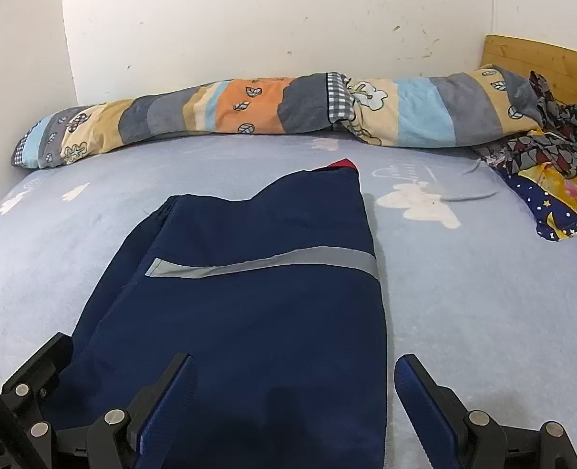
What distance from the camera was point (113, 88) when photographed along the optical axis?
1189 millimetres

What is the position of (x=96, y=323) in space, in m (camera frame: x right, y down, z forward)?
(-0.185, 0.078, 0.233)

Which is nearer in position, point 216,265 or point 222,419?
point 222,419

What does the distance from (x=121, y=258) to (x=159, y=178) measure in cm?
34.4

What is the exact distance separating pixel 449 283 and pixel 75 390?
16.12 inches

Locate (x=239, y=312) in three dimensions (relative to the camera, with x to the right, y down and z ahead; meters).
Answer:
(-0.041, 0.065, 0.241)

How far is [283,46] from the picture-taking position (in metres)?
1.07

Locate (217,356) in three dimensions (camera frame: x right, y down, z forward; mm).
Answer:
(-56, 92, 211)

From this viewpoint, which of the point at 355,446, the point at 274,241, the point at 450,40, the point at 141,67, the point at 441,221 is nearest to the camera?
the point at 355,446

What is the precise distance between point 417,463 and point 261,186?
18.46 inches

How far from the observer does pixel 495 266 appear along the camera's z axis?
1.108ft

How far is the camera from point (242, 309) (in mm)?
243

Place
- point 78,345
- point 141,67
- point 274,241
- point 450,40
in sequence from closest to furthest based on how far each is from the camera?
point 78,345, point 274,241, point 450,40, point 141,67

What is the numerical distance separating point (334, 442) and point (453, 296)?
227 millimetres

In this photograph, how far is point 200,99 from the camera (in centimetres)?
74.0

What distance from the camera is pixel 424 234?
1.302ft

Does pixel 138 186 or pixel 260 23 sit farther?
pixel 260 23

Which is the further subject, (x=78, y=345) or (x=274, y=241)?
(x=274, y=241)

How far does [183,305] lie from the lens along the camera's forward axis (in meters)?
0.25

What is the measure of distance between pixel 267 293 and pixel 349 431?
0.439 ft

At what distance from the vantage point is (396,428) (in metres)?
0.19

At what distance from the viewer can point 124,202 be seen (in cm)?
52.2

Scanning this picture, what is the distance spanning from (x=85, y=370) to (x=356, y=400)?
0.744 feet
